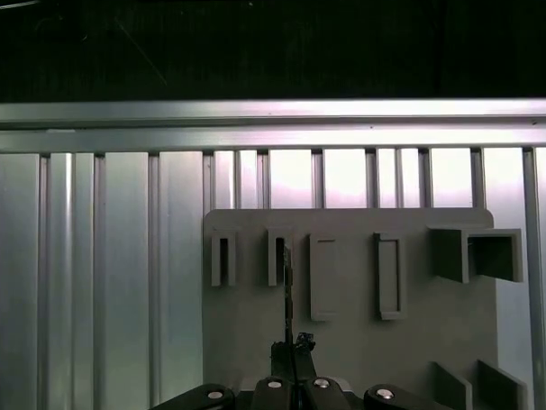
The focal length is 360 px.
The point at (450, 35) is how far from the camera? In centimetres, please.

111.4 cm

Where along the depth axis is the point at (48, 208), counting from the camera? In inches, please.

9.9 in

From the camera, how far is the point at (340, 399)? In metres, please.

0.101 m

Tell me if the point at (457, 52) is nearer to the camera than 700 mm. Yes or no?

no

